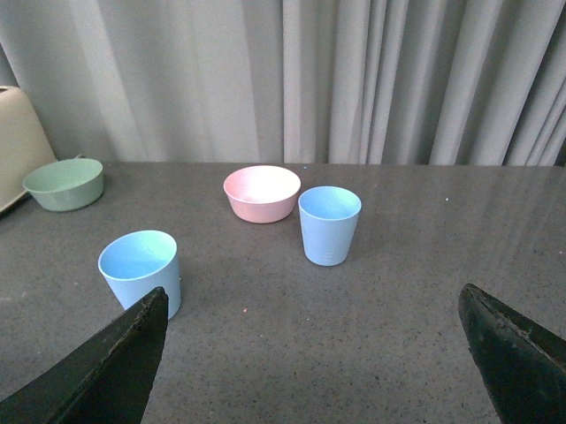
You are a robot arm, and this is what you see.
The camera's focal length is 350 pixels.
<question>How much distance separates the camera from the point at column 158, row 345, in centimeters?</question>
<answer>about 9.2 cm</answer>
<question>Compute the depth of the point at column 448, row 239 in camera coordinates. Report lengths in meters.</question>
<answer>about 0.505 m</answer>
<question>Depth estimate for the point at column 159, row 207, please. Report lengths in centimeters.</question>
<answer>about 58.4 cm</answer>
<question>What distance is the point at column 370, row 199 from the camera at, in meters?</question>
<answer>about 0.604 m</answer>
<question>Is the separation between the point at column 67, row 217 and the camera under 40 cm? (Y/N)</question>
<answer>N</answer>
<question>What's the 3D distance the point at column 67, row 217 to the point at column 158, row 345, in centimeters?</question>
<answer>about 56.4 cm</answer>
